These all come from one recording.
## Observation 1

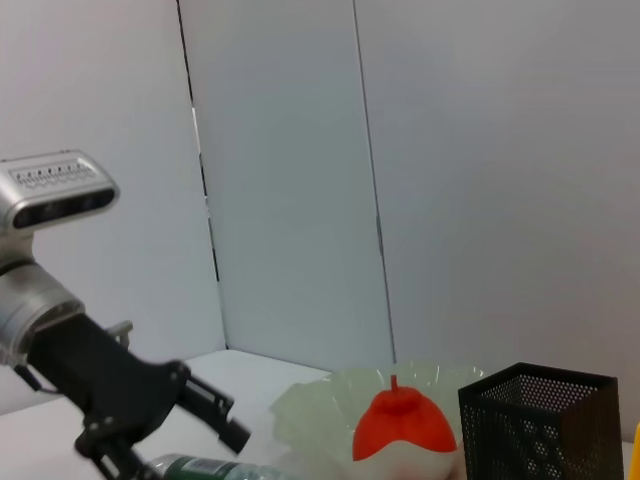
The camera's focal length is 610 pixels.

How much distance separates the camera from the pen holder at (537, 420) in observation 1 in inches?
13.7
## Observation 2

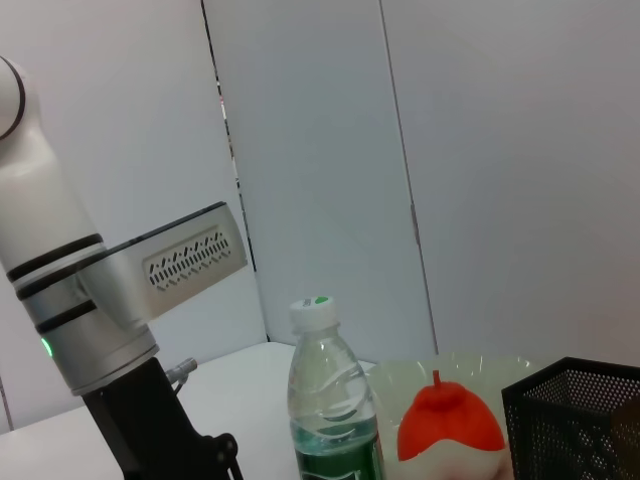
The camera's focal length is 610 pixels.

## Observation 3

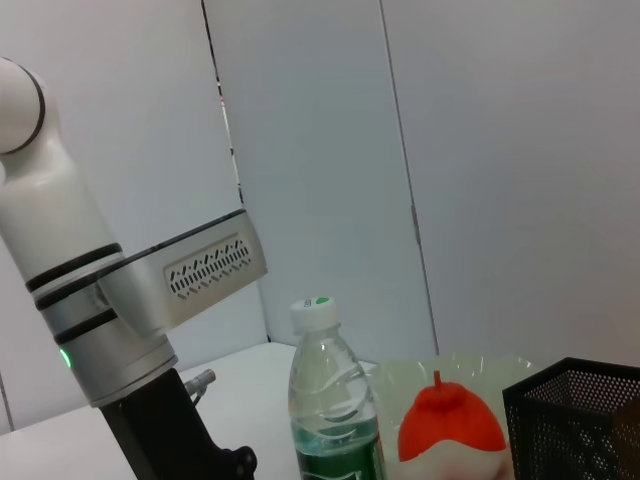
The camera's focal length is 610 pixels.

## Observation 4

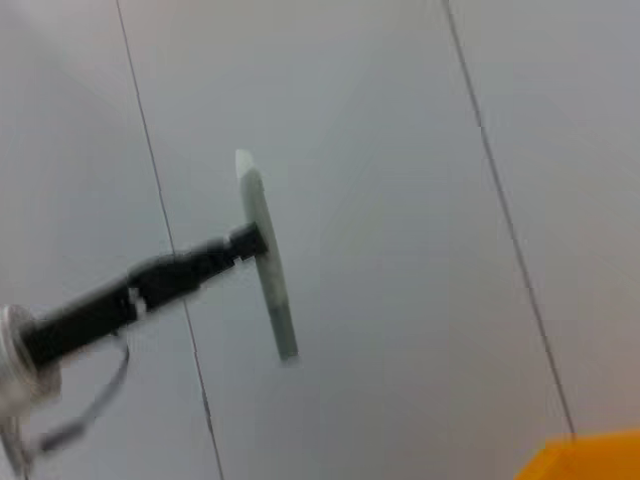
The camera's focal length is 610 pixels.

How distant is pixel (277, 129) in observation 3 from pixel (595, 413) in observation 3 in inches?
25.6
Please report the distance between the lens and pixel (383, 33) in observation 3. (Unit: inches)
26.7
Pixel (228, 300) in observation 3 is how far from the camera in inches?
39.7
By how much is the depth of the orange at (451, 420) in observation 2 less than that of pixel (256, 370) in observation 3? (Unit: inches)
16.1
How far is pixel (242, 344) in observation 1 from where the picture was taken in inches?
39.7
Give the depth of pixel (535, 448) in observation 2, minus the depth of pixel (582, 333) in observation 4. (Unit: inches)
-5.4
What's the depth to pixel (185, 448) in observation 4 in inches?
29.3
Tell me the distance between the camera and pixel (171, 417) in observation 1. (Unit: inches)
29.1
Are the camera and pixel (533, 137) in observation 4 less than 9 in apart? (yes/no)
No.
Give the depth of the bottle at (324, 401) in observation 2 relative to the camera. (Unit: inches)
15.8
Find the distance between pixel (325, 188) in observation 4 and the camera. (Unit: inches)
24.5
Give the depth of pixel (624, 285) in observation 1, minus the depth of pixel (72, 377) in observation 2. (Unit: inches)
5.4
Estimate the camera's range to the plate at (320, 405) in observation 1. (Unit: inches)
23.8
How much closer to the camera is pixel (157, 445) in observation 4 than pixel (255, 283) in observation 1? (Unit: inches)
7.0
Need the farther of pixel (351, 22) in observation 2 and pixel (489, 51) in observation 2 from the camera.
pixel (351, 22) in observation 2
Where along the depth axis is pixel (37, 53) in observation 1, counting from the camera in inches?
33.8
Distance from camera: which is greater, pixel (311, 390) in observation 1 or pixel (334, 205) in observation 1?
pixel (334, 205) in observation 1
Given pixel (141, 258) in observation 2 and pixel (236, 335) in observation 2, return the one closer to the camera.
pixel (141, 258) in observation 2
